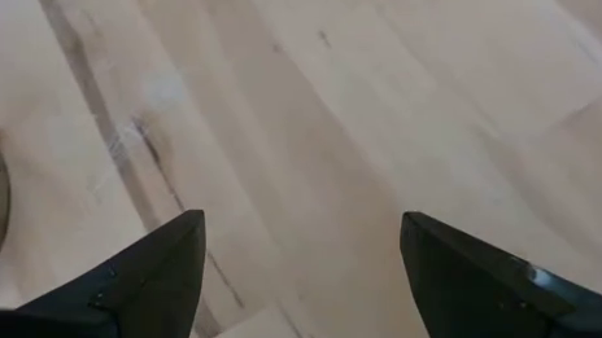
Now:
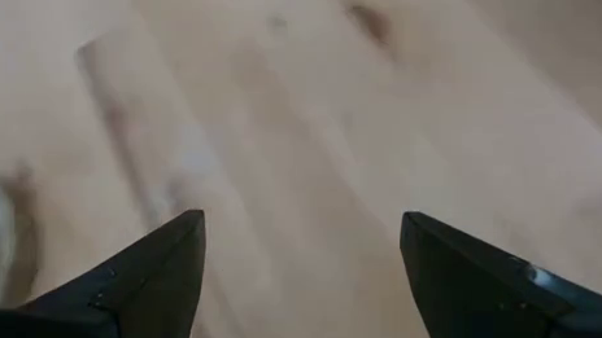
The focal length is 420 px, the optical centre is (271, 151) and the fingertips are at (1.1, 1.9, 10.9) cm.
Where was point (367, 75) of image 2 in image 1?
out of view
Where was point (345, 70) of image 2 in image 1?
out of view
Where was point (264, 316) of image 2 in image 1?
[242, 248]
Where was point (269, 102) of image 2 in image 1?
[241, 26]
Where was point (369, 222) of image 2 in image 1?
[354, 154]
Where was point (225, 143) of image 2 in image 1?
[195, 71]
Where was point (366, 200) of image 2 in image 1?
[349, 127]
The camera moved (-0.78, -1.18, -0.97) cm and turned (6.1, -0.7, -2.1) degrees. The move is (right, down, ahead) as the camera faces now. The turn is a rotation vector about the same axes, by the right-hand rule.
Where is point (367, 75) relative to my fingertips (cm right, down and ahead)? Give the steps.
Match in image 1: out of view, so can't triangulate
Estimated depth ~ 18.0 cm
Right of the camera = (x - centre x) * depth / focal length = (367 - 271) * 18.0 / 420 = 4.1 cm
Down from the camera = (y - centre y) * depth / focal length = (75 - 151) * 18.0 / 420 = -3.3 cm
Offset = (right, down, depth) - fingertips = (4.1, -3.3, 18.0) - (1.1, 1.9, 10.9) = (3.0, -5.2, 7.1) cm
Would closing now pinch that exact spot? no
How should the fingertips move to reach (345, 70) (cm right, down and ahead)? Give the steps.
Match in image 1: out of view, so can't triangulate
Estimated depth ~ 18.3 cm
Right of the camera = (x - centre x) * depth / focal length = (345 - 271) * 18.3 / 420 = 3.2 cm
Down from the camera = (y - centre y) * depth / focal length = (70 - 151) * 18.3 / 420 = -3.5 cm
Offset = (right, down, depth) - fingertips = (3.2, -3.5, 18.3) - (1.1, 1.9, 10.9) = (2.1, -5.4, 7.4) cm
Would closing now pinch that exact spot? no
